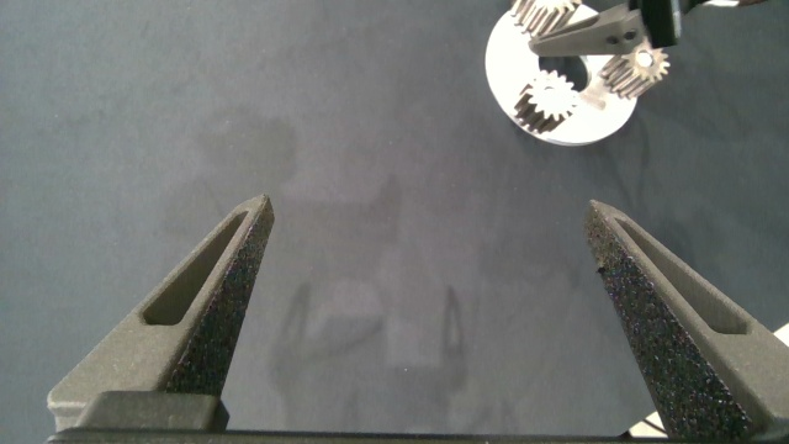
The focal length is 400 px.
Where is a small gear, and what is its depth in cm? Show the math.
Pixel: (546, 105)
Edges: (527, 85), (564, 121)
Span in the image = sqrt((564 - 527)^2 + (121 - 85)^2) = 52 px
Actual span: about 3.4 cm
Depth = focal length * actual span / span in the image = 400 * 3.4 / 52 = 26.2 cm
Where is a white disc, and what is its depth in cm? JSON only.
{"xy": [604, 111], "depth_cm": 29.5}
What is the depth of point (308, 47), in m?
0.288
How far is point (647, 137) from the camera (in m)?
0.320
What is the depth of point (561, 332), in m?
0.273
